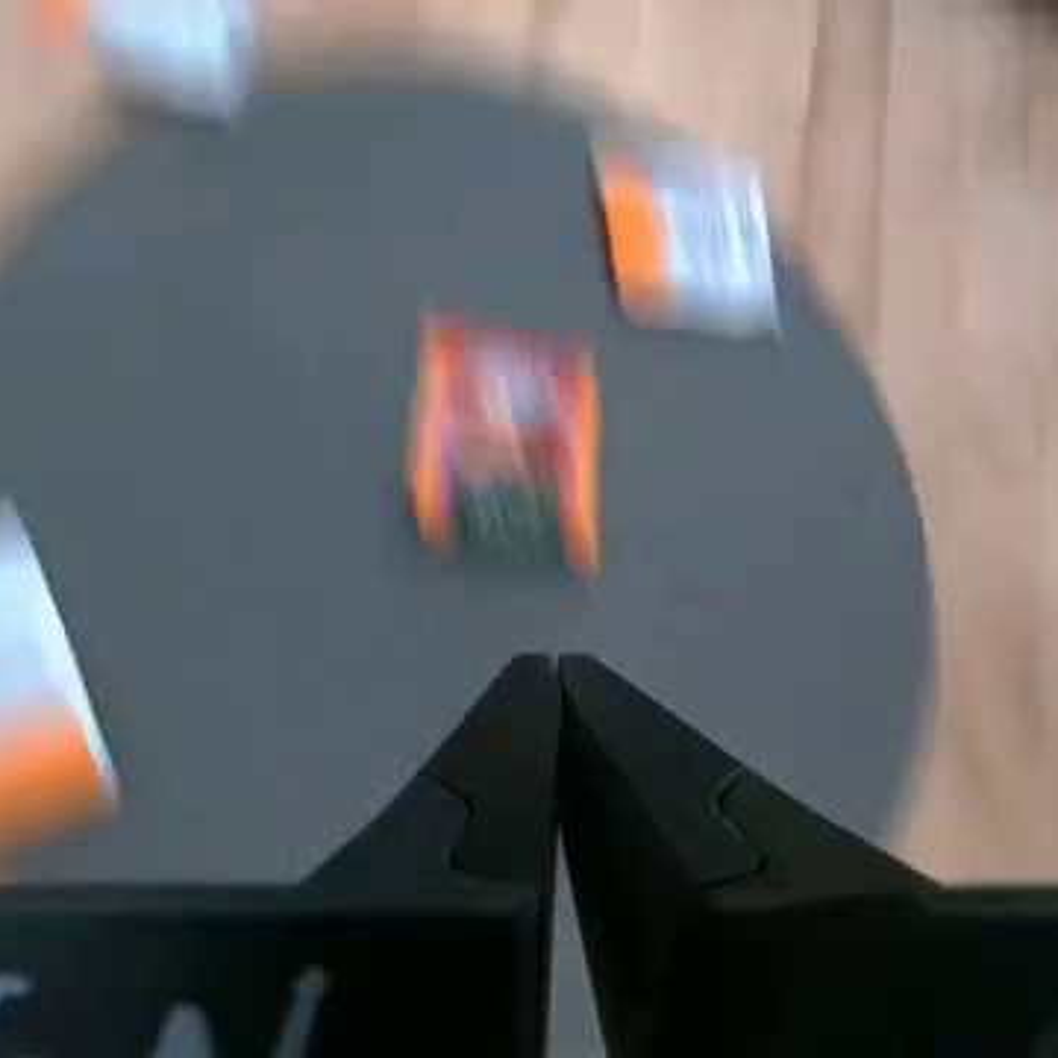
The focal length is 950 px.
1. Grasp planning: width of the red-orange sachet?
71 mm
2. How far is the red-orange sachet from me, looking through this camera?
337 mm
